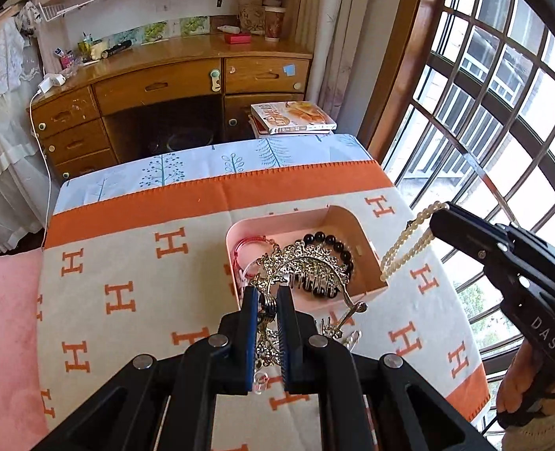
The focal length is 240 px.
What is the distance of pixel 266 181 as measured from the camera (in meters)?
0.407

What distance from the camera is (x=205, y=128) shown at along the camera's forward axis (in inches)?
41.47

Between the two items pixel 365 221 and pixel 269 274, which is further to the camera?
pixel 365 221

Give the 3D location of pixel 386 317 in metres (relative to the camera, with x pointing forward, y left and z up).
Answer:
(0.293, -0.152, -0.124)

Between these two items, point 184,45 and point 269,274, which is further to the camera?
point 184,45

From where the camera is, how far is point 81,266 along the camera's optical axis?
273 mm

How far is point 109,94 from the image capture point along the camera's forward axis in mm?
643

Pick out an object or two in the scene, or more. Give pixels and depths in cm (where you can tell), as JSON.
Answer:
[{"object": "cream blanket", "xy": [138, 281], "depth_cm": 27.9}, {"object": "bed", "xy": [79, 194], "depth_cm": 34.7}, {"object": "pink tray", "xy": [343, 299]}]

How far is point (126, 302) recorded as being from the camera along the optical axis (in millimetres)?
260

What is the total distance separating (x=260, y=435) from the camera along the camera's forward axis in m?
0.193

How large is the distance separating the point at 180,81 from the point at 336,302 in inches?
34.50

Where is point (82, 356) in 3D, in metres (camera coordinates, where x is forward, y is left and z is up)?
(0.202, 0.251, -0.170)

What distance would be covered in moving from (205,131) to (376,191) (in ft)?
3.101

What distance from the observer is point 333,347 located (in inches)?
2.90

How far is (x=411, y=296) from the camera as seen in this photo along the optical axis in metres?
0.314

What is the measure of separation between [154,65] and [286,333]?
3.025ft

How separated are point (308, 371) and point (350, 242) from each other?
283 mm

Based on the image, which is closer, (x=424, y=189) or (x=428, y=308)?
(x=428, y=308)
